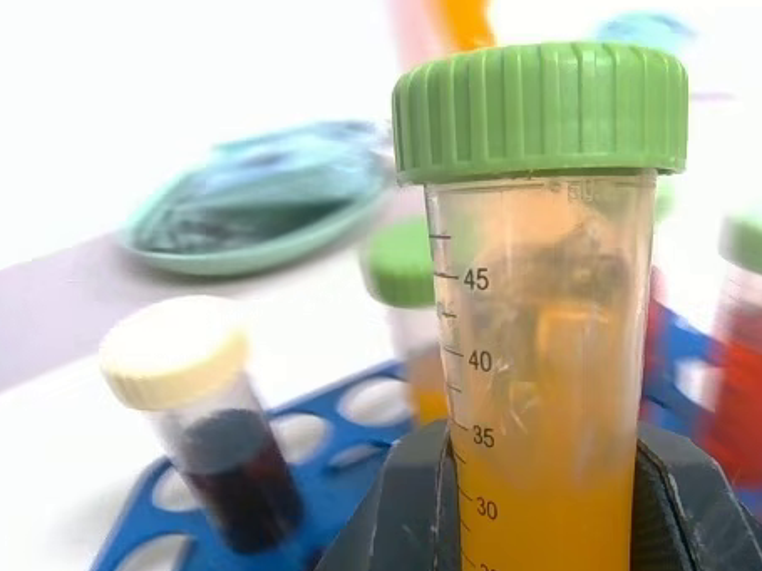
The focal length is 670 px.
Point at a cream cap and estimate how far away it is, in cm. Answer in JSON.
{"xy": [178, 349], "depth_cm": 16.4}
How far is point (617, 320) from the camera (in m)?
0.075
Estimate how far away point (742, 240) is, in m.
0.163
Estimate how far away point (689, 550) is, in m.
0.067
